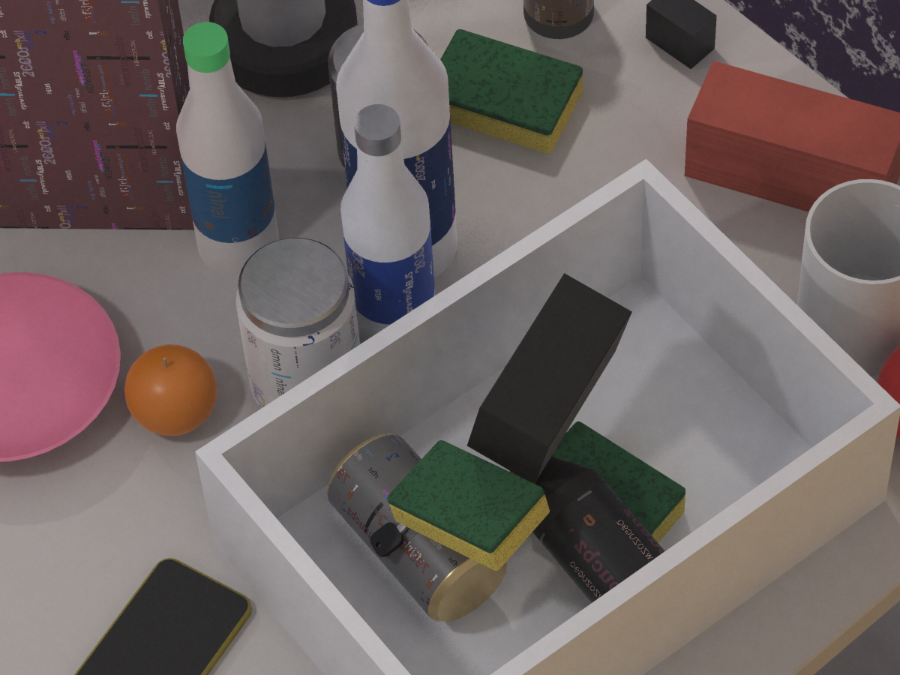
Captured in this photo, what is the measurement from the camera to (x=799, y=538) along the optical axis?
6.409 ft

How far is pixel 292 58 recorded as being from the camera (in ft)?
7.211

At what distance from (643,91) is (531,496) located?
451 mm

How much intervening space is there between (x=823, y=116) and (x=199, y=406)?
0.494 metres

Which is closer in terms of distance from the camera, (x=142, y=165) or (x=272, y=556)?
(x=272, y=556)

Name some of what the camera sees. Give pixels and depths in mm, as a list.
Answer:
- block [681, 29]: 2197 mm

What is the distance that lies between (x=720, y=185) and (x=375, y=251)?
31.1cm

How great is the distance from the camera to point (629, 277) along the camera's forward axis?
2.105 m

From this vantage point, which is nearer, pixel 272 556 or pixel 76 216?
pixel 272 556

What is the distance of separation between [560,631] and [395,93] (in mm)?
384

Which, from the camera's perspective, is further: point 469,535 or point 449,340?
point 449,340

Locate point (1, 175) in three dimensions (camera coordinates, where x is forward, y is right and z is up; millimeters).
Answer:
(2108, -323, 117)

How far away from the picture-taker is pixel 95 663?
195.0cm

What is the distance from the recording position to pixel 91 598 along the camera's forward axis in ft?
6.518

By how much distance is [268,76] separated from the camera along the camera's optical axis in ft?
7.214

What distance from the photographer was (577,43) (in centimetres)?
224.2

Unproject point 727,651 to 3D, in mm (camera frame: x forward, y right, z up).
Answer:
(1947, 184, -208)

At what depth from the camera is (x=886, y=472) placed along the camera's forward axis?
77.66 inches
